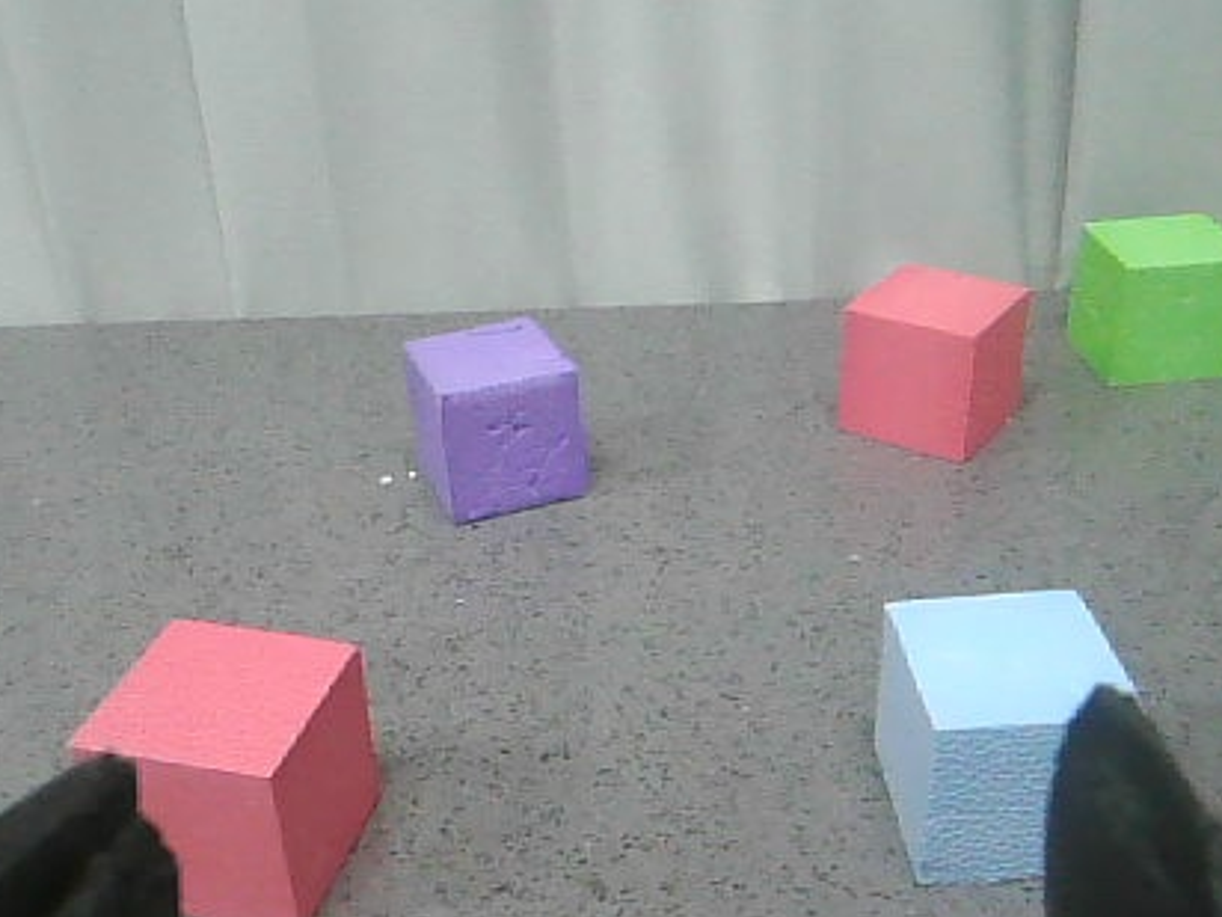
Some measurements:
Which way, right or left, should you tell someone standing in front of the camera and facing it to turn so the block located at 244,731 is straight ahead?
right
Suppose the block located at 244,731 and the larger red cube located at 929,339 were shifted, keeping their distances from the camera, so it looked straight through both. Which would be in front, the block located at 244,731 or the larger red cube located at 929,339?
the block
Stitching this image onto the left end of a panorama, would the larger red cube located at 929,339 sit nearer the stitch line than the far edge?
yes
If the larger red cube located at 929,339 is nudged a bit to the left in the camera view, does the horizontal gap between it and the block located at 244,731 shrink?
yes
